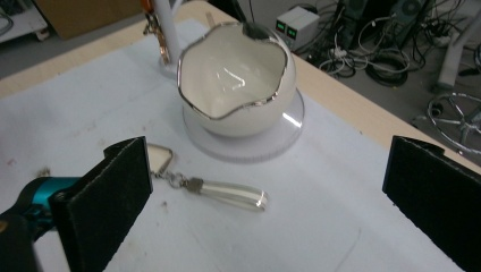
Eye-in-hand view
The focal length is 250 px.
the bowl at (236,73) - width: 131 millimeters
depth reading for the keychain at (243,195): 265 millimeters
